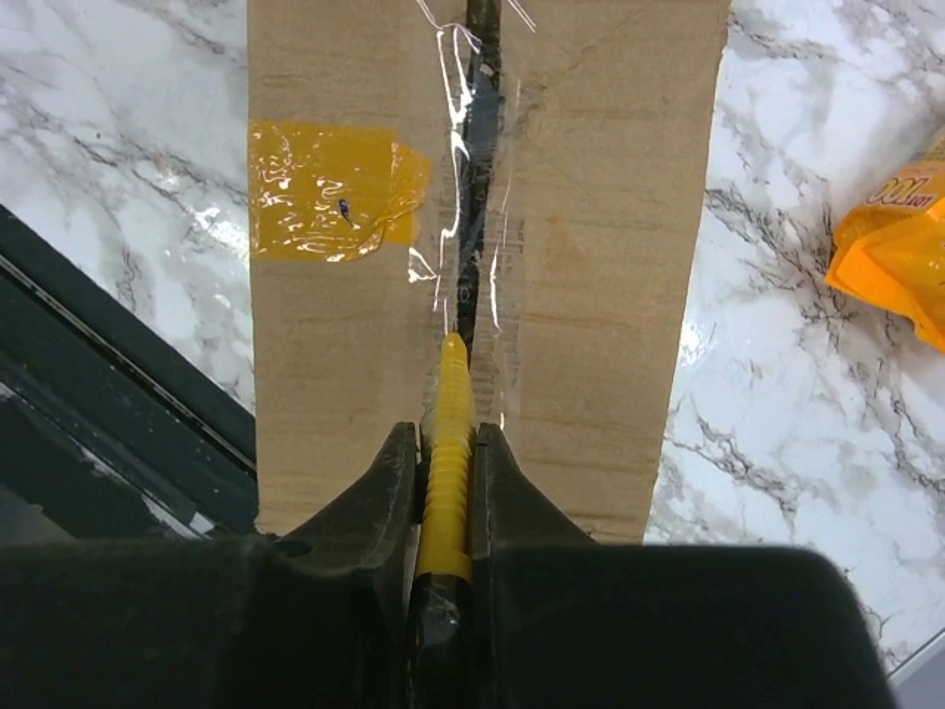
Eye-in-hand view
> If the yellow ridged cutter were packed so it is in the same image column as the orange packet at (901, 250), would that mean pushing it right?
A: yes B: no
A
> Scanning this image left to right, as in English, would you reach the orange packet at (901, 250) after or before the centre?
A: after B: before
A
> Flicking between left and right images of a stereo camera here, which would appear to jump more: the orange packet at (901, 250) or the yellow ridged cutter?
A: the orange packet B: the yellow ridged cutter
B
